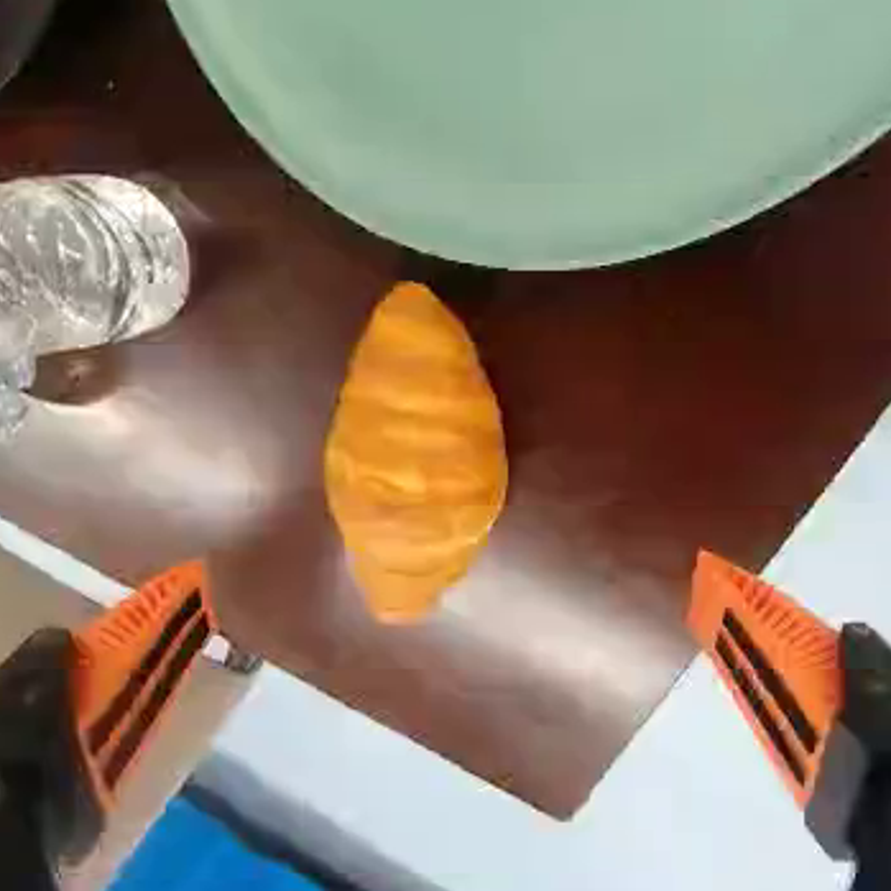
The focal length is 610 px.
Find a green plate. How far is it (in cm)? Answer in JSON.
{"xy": [532, 39], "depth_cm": 17.3}
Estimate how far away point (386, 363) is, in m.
0.206
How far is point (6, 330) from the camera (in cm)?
18.9
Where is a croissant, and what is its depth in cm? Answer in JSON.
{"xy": [417, 442], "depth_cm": 20.6}
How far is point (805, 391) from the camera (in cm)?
19.5
